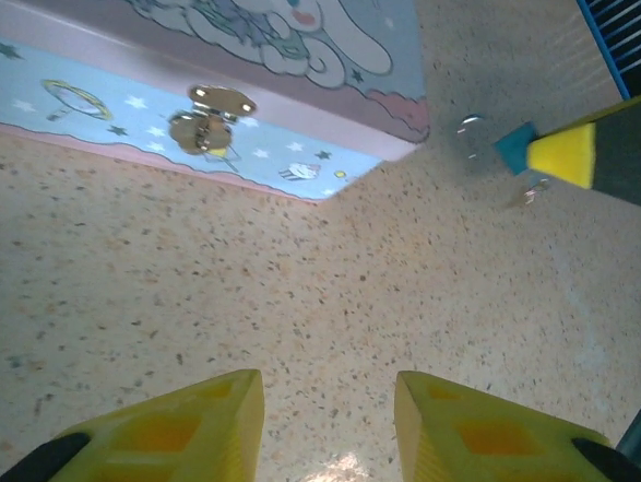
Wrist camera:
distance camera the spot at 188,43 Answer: About 12.5 cm.
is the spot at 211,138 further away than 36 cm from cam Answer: No.
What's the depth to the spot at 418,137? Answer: 17.2 cm.
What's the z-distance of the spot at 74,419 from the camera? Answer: Roughly 14.6 cm from the viewpoint.
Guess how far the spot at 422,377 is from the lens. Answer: The depth is 8.6 cm.
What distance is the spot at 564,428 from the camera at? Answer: I'd estimate 6.6 cm.
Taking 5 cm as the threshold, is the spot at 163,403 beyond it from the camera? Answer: Yes.
